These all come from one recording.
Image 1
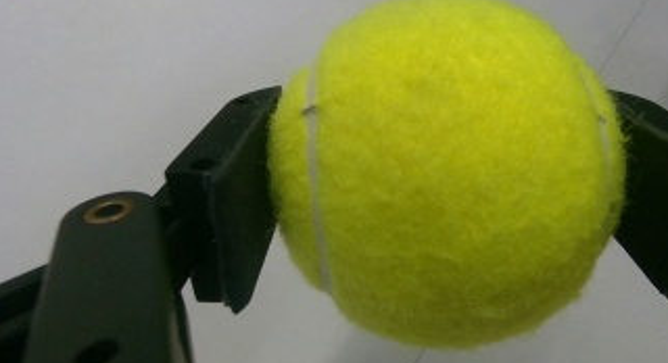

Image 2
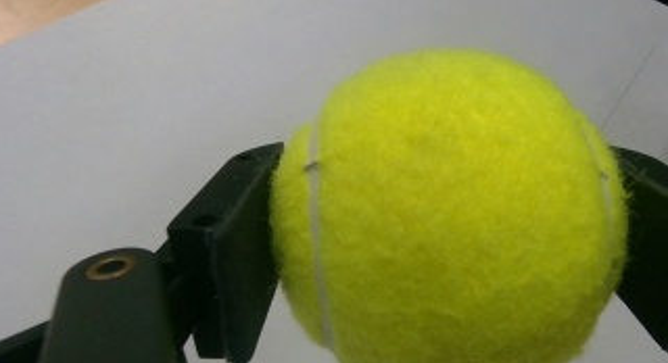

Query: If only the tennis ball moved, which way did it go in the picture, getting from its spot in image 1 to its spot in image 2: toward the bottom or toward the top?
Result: toward the bottom
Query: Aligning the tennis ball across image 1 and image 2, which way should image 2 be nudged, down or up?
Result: up
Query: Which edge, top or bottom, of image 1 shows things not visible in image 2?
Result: bottom
